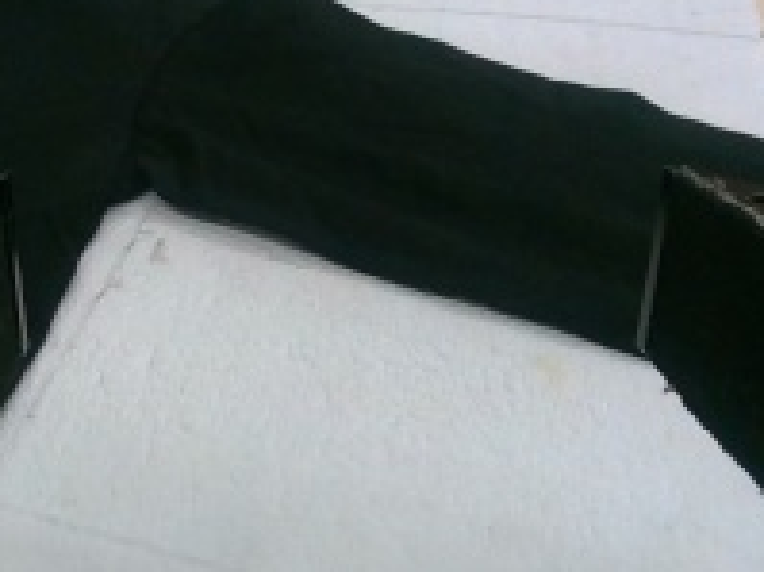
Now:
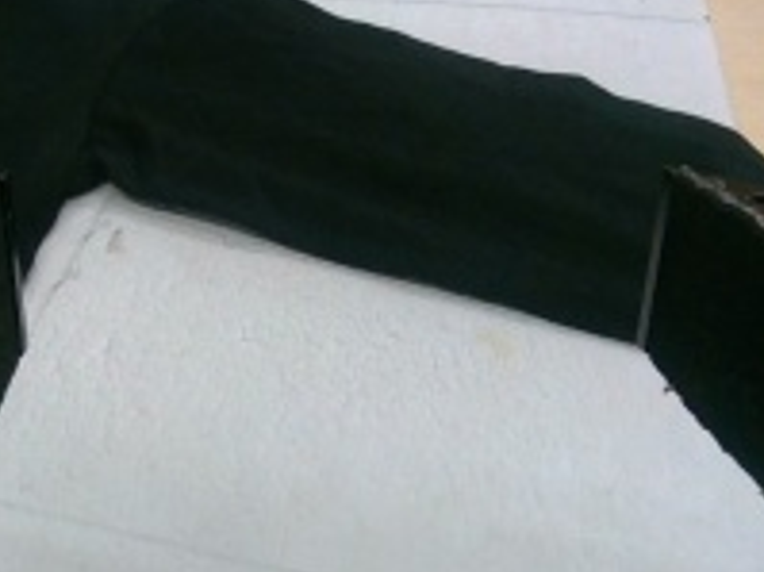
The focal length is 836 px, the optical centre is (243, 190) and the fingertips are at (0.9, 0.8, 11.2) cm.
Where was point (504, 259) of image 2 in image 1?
[557, 280]
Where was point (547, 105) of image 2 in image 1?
[598, 122]
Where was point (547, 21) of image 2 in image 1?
[597, 34]
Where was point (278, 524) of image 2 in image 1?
[327, 549]
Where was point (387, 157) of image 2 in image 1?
[435, 172]
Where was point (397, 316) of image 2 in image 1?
[446, 337]
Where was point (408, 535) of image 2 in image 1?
[461, 566]
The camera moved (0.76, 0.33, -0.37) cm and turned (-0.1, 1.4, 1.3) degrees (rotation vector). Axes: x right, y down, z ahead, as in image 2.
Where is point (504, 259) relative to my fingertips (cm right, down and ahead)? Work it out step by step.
In image 1: (557, 280)
Lens distortion: small
Without the rotation = (557, 280) rotated by (0.1, -1.4, -1.3) degrees = (536, 271)
Disparity in x = 536 − 504 = 32 px
Pixels from centre = 536 − 243 = 293 px
Depth = (focal length × move right − pixels from centre × move ahead) / disparity = (836 × 0.76 − 293 × (-0.37)) / 32 = (635.36 − (-108.41)) / 32 = 743.77 / 32 = 23.2 cm
Right of the camera = (x − centre x) × depth / focal length = (504 − 243) × 23.2 / 836 = 7.2 cm
Down from the camera = (y − centre y) × depth / focal length = (259 − 190) × 23.2 / 836 = 1.9 cm
From the fingertips = (right, down, depth) − fingertips = (7.2, 1.9, 23.2) − (0.9, 0.8, 11.2) = (6.3, 1.1, 12.0) cm
If I closed now, would that point be between the fingertips? no
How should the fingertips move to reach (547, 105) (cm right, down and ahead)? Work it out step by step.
In image 1: (598, 122)
Lens distortion: small
Without the rotation = (598, 122) rotated by (0.1, -1.4, -1.3) degrees = (573, 113)
Disparity in x = 573 − 547 = 26 px
Pixels from centre = 573 − 243 = 330 px
Depth = (focal length × move right − pixels from centre × move ahead) / disparity = (836 × 0.76 − 330 × (-0.37)) / 26 = (635.36 − (-122.1)) / 26 = 757.46 / 26 = 29.1 cm
Right of the camera = (x − centre x) × depth / focal length = (547 − 243) × 29.1 / 836 = 10.6 cm
Down from the camera = (y − centre y) × depth / focal length = (105 − 190) × 29.1 / 836 = -3.0 cm
From the fingertips = (right, down, depth) − fingertips = (10.6, -3.0, 29.1) − (0.9, 0.8, 11.2) = (9.7, -3.8, 17.9) cm
If I closed now, would that point be between the fingertips? no
